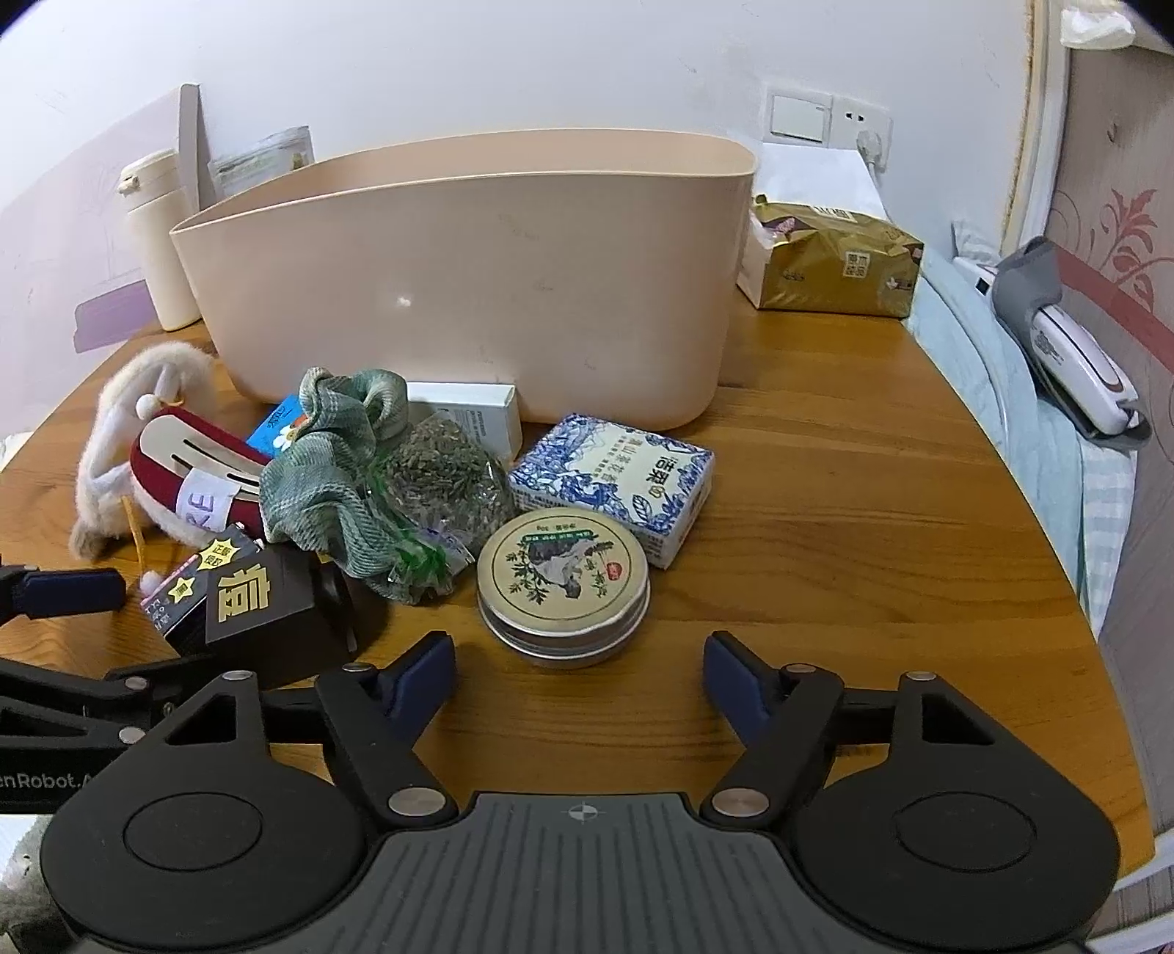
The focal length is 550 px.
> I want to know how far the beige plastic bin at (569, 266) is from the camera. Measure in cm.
~17.7 centimetres
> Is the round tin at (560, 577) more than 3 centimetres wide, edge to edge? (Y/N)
Y
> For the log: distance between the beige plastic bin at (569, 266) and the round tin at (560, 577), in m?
~0.106 metres
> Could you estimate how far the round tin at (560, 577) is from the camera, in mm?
~162 millimetres
